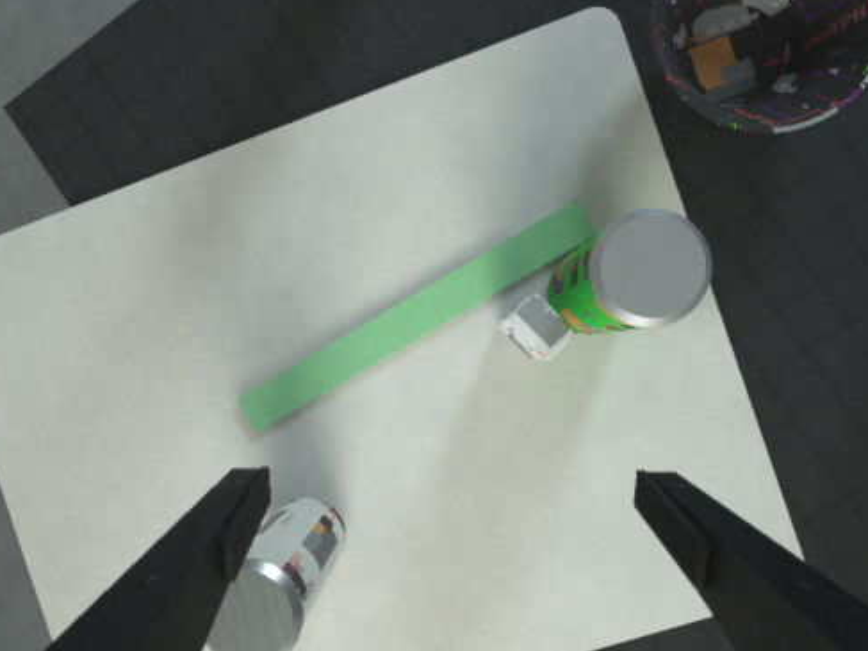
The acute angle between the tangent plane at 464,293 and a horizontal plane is 0 degrees.
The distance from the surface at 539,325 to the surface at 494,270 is 0.094 metres.
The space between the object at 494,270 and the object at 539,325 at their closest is 0.013 metres.
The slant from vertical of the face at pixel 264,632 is 90 degrees.
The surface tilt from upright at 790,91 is 34 degrees.
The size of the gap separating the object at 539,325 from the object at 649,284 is 0.010 metres.
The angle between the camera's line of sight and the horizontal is 87 degrees.
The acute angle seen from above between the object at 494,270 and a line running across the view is 30 degrees.
